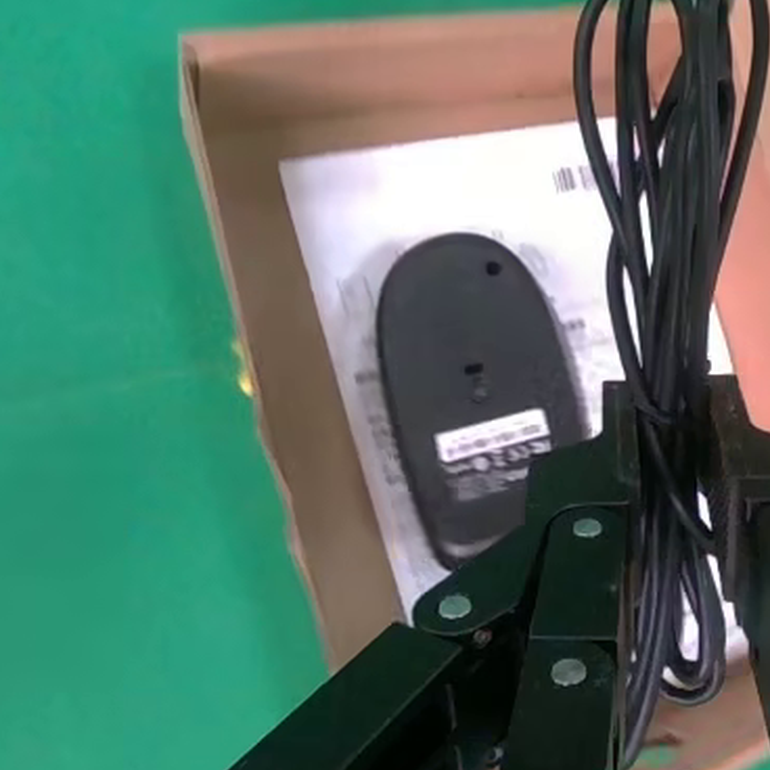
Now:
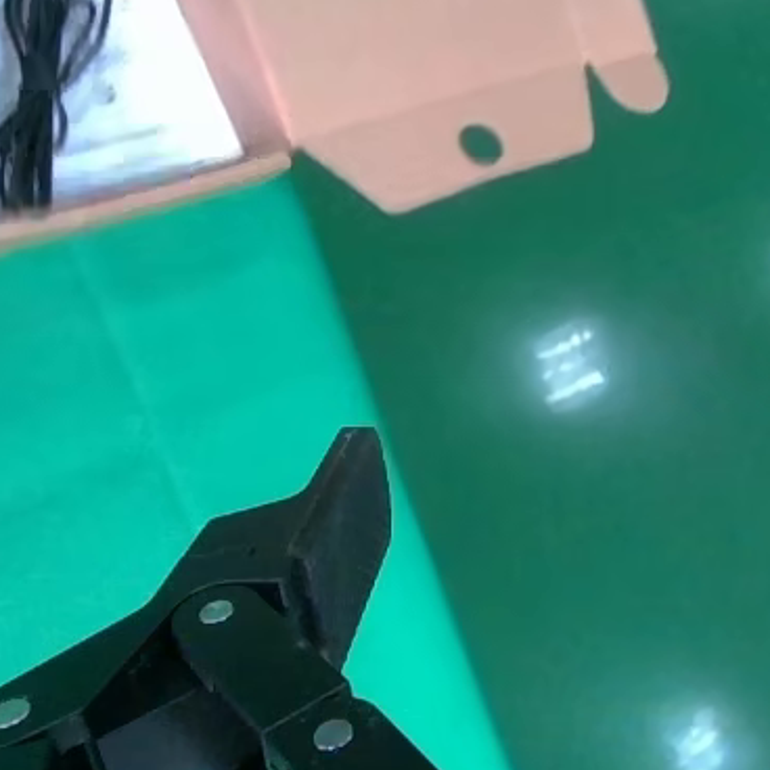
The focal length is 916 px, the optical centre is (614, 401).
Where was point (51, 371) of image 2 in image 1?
out of view
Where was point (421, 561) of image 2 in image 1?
out of view
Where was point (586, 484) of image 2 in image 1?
out of view
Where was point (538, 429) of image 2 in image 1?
out of view
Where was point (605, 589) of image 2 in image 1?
out of view
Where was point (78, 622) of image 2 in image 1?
out of view
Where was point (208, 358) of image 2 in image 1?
out of view
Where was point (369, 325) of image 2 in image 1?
out of view
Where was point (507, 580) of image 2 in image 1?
out of view
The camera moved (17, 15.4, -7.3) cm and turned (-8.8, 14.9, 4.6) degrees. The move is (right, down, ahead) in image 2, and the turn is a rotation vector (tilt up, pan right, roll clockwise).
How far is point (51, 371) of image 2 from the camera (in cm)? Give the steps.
In image 1: out of view, so can't triangulate
Estimated depth: about 39.3 cm
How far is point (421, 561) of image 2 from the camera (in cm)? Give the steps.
In image 1: out of view, so can't triangulate
Estimated depth: about 49.1 cm
